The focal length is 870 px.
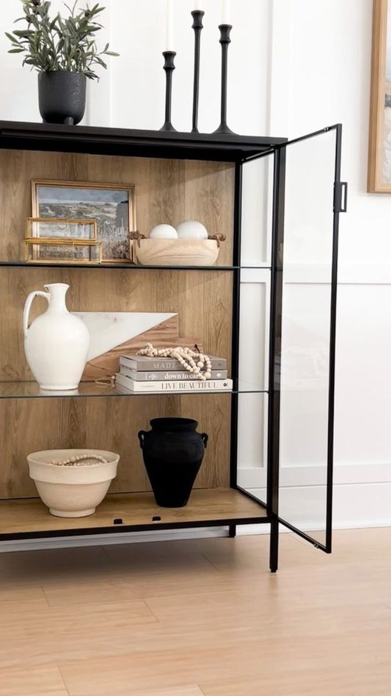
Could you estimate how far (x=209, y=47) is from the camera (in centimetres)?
292

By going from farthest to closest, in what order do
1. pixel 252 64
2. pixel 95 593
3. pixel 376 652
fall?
pixel 252 64 → pixel 95 593 → pixel 376 652

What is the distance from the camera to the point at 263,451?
121 inches

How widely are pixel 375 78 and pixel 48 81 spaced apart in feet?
4.02

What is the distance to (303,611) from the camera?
2.38 meters

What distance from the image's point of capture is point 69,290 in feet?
9.31

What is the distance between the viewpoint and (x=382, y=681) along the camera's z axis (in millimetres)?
1958

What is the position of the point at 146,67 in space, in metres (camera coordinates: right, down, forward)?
(-0.16, -0.92, 2.86)

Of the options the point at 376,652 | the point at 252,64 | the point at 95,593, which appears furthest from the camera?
the point at 252,64

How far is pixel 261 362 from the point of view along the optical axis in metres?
2.89

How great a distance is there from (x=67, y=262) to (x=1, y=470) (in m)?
0.72

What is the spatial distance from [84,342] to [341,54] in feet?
4.61

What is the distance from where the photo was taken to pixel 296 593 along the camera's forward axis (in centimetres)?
251

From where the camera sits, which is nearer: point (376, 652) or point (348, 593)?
point (376, 652)

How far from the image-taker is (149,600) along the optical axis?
2450mm

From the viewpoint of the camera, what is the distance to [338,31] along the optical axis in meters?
3.06

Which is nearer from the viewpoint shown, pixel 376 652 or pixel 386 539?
pixel 376 652

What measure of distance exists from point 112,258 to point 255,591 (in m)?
1.12

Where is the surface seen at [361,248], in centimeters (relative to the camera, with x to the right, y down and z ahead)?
(60, -36, 315)

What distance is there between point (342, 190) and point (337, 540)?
3.98 feet

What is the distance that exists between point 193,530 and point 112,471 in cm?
54

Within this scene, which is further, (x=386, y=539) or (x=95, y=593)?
(x=386, y=539)

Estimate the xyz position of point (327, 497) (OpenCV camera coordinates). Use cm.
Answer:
(38, 43, 253)
